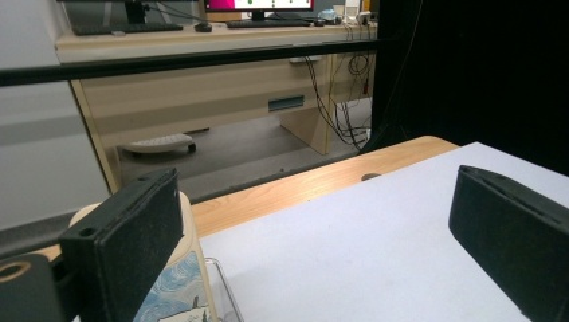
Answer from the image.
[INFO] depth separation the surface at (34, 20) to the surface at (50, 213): 27 cm
